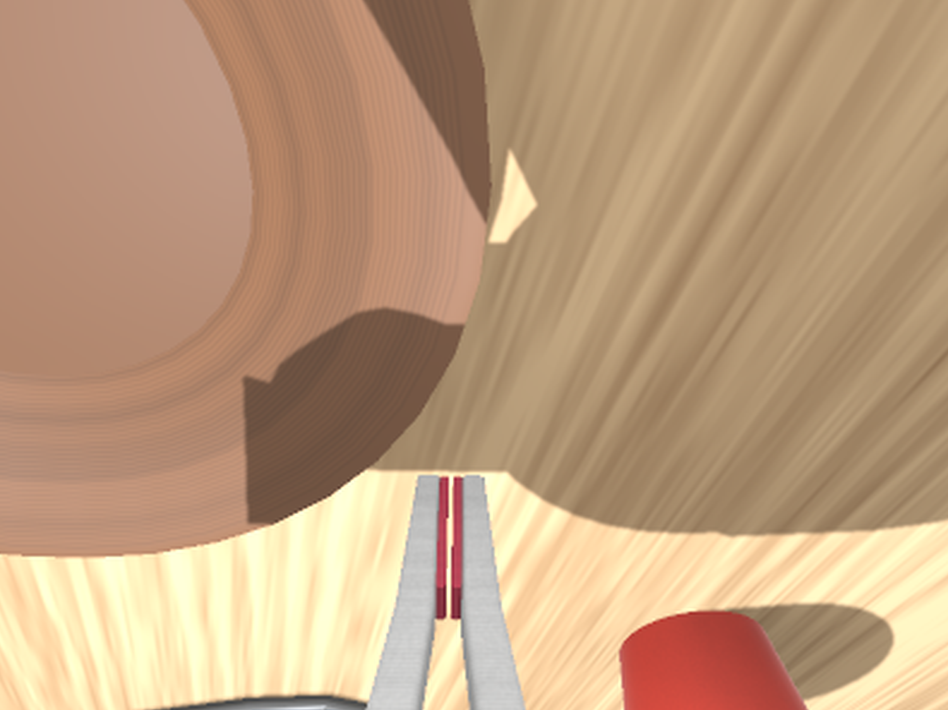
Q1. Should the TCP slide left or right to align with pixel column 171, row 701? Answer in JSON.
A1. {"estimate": "left"}

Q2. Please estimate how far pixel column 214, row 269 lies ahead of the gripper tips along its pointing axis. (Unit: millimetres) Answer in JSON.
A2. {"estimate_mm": 9}

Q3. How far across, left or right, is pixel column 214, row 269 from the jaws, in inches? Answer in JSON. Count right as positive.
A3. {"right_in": -1.5}

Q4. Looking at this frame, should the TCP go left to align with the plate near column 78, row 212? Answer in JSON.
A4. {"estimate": true}

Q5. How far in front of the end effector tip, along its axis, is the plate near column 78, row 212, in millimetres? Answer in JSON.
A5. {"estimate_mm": 8}

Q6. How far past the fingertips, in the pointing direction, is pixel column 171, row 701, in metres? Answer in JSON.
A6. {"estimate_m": 0.017}

